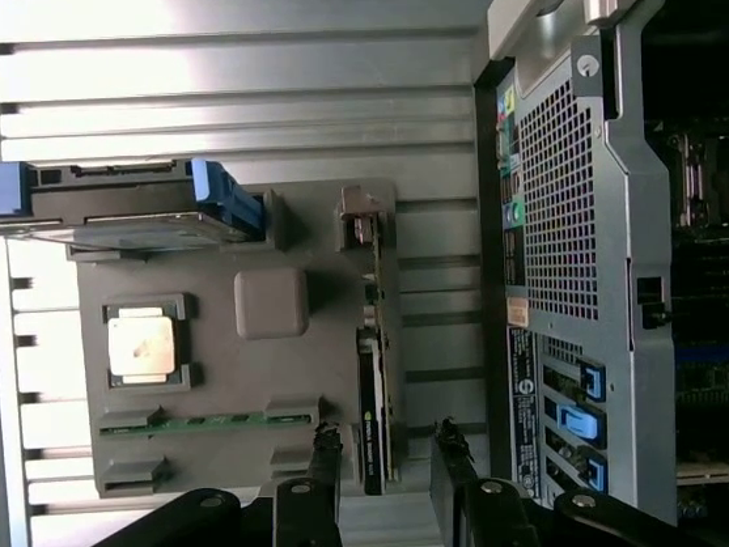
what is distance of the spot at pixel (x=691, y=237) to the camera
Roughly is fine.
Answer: About 0.34 metres
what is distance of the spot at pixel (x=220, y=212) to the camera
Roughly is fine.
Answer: About 0.22 metres
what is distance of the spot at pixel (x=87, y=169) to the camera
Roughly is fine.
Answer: About 0.20 metres
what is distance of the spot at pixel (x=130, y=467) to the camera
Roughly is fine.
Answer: About 0.33 metres
